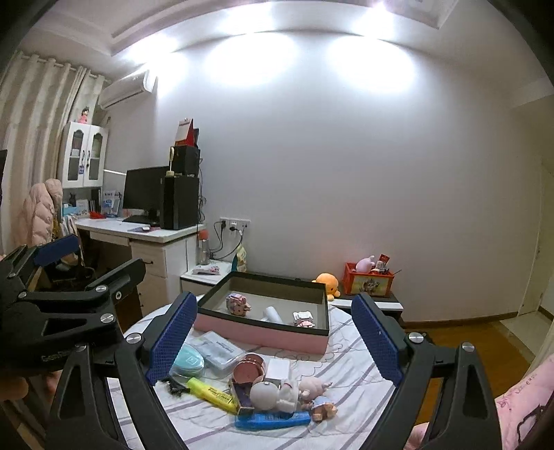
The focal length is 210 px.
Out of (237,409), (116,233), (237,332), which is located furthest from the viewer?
(116,233)

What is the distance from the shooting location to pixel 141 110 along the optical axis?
1584 millimetres

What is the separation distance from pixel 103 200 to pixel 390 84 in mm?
2990

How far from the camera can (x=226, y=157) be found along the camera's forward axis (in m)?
1.51

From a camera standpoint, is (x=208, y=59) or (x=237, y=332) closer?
(x=237, y=332)

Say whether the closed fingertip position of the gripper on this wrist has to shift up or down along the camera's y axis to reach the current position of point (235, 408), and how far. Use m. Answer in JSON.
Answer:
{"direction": "down", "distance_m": 0.201}

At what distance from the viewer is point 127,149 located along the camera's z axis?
1.68m

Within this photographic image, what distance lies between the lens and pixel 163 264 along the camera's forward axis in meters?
1.15

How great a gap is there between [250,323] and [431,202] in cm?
163.0

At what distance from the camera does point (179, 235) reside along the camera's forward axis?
4.192 ft

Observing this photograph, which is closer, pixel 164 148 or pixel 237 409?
pixel 237 409

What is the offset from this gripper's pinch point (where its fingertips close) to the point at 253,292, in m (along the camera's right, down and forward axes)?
(-0.056, 0.124, 0.474)

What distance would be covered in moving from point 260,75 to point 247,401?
6.196 ft

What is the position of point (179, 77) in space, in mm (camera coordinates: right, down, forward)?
(-884, -1520, 1461)

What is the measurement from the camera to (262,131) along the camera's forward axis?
56.54 inches

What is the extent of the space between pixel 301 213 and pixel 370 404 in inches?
52.64

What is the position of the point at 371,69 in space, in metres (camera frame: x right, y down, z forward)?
(0.800, -1.363, 1.185)

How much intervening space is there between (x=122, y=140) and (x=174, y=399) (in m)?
2.41

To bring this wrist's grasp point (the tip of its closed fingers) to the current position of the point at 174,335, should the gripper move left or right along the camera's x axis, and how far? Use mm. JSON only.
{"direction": "left", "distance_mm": 45}

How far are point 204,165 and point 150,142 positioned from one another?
696mm

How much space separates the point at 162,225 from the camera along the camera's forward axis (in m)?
1.32

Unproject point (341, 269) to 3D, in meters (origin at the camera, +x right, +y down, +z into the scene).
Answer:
(0.509, 0.238, 1.511)

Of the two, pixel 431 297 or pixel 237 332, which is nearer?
pixel 237 332

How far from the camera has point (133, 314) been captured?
1.40 metres

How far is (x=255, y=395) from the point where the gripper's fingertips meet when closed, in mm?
207

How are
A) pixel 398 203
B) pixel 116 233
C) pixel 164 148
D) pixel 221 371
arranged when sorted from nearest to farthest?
1. pixel 221 371
2. pixel 116 233
3. pixel 398 203
4. pixel 164 148

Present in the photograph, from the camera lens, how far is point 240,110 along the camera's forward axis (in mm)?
1432
